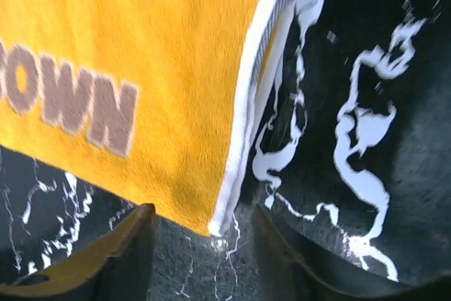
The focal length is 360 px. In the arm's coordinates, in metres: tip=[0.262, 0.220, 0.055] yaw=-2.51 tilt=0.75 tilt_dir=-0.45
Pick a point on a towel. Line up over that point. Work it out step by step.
Towel: pixel (117, 62)
Going straight down, the gripper lands at: (221, 199)
Offset right in the image ≈ -0.055 m
Offset up in the image ≈ 0.064 m
Image right, in the arm's axes = (cos(yaw), sin(yaw)) = (cos(-2.51), sin(-2.51)) = (-0.807, -0.590)
Image up, in the arm's axes = (-sin(yaw), cos(yaw)) = (0.590, -0.807)
Move = offset right · image right + offset up · image up = -0.055 · (-0.807, -0.590) + 0.064 · (0.590, -0.807) = (0.082, -0.019) m
New position = tip + move = (0.262, 0.220) + (0.082, -0.019) = (0.344, 0.201) m
Length of the move = √(0.082² + (-0.019)²) = 0.084 m
Lined up before moving (within 0.02 m)? 0.084 ≥ 0.02, so no
